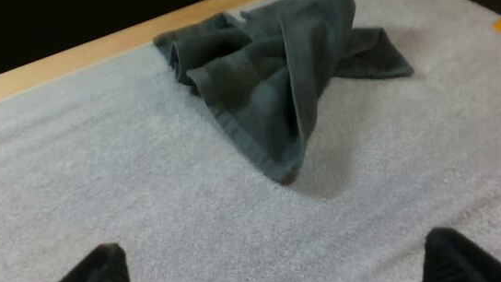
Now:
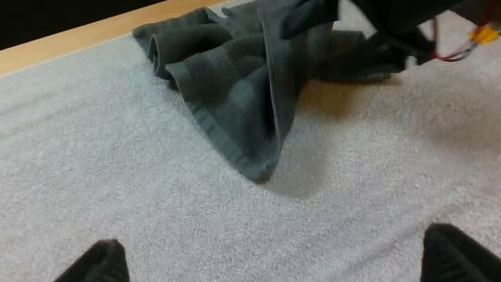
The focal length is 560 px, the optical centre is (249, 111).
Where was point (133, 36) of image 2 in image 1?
[154, 44]
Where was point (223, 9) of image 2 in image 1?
[241, 13]
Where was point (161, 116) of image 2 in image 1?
[185, 122]
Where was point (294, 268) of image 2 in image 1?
[323, 269]
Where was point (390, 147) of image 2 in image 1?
[416, 143]
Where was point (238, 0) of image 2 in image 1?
[256, 3]
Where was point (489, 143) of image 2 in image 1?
out of view
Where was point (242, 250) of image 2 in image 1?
[270, 252]
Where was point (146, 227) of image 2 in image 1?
[174, 232]
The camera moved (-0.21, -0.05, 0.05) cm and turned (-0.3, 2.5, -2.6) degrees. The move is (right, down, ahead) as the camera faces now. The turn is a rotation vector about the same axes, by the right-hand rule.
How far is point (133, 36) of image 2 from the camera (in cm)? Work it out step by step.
Same point in image 1: (154, 44)
Lens distortion: small
With the camera's turn undone = (154, 44) rotated by (0.3, -2.5, 2.6) degrees = (132, 36)
Parallax in x = 132 - 133 = -1 px, too small to triangulate
Estimated depth ≈ 62.5 cm
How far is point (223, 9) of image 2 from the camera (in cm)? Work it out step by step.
Same point in image 1: (241, 13)
Lens distortion: small
With the camera's turn undone = (241, 13) rotated by (0.3, -2.5, 2.6) degrees = (221, 9)
Parallax in x = 221 - 223 = -2 px, too small to triangulate
Estimated depth ≈ 70.6 cm
